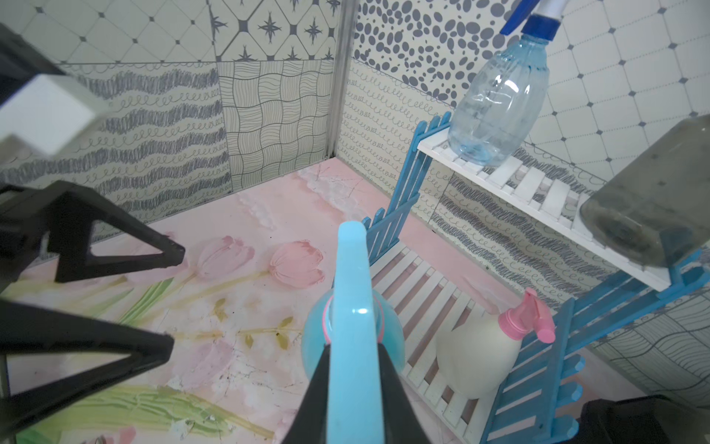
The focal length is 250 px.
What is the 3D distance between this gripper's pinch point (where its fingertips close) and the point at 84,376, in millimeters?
128

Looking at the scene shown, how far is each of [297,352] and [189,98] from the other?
0.47 meters

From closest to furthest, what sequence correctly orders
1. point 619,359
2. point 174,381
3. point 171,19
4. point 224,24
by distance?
point 174,381, point 171,19, point 224,24, point 619,359

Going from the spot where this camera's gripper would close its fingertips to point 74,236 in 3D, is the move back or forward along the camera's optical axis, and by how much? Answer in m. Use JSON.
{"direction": "forward", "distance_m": 0.079}

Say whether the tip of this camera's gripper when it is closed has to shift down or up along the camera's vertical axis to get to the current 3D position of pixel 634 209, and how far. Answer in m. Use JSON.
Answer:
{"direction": "up", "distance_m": 0.057}

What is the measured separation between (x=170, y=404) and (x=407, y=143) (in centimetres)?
63.6

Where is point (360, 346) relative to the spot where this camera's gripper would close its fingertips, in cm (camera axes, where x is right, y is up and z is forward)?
(0.2, 1.6, -2.5)

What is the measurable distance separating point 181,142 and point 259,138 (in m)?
0.18

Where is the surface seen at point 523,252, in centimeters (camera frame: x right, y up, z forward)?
(37.5, -7.3, 54.0)

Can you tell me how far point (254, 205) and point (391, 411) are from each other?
579 millimetres

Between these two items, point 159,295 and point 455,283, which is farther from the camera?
point 455,283

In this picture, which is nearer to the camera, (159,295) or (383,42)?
(159,295)

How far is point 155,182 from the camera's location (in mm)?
514

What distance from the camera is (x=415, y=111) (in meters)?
0.60

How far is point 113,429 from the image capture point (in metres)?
0.29

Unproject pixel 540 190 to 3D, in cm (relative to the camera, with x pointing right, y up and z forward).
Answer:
(23.1, 3.0, 30.2)

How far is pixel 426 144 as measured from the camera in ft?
1.08

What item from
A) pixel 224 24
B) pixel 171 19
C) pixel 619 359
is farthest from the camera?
pixel 619 359

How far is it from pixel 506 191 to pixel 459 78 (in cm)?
32.3

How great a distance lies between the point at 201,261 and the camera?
1.502 ft

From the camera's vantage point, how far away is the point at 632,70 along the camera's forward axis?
34.9 cm

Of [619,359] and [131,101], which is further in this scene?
[619,359]

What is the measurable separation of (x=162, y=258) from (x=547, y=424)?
1.265 feet

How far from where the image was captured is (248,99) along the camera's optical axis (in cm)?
55.7

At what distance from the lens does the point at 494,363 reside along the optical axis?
0.31m

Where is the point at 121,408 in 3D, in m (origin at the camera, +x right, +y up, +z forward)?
(-0.280, -0.217, 0.302)

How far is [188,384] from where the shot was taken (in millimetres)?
329
